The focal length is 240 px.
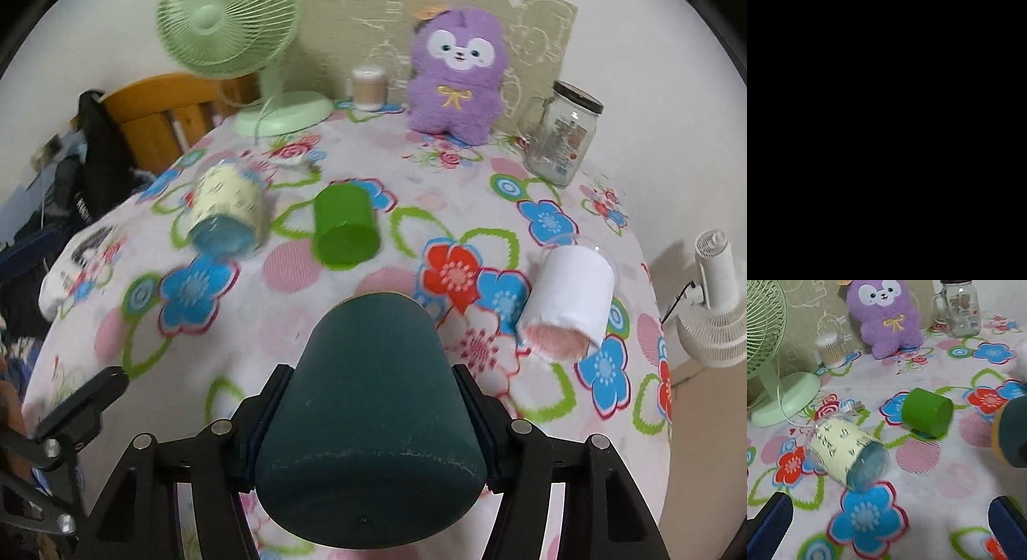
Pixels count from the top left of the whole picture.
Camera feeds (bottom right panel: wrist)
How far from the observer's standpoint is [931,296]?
55.3 centimetres

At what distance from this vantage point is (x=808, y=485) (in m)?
0.284

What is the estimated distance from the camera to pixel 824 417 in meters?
0.386

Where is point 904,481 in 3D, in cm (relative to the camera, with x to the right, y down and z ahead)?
(1.8, 6.7, 25.3)

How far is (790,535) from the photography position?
0.231m

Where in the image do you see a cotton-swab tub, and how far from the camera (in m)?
(829, 349), 0.506 m

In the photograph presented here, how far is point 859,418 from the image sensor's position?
360mm

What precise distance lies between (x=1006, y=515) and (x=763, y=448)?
38.7cm

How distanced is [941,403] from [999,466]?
97 mm

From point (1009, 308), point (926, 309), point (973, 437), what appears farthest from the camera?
point (1009, 308)

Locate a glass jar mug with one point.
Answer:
[959,307]

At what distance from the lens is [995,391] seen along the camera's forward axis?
1.061ft

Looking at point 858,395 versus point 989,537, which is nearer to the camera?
point 989,537

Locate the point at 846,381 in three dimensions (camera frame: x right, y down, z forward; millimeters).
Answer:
(-81, -78, 467)

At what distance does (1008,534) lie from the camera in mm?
84

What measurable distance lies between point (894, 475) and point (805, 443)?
0.537ft

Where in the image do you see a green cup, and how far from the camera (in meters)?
(927, 411), 0.267 meters

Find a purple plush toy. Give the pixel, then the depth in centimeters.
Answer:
[885,311], 44.9 centimeters

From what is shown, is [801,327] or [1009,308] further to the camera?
[1009,308]

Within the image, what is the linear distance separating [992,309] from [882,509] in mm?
672

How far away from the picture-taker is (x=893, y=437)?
308 millimetres
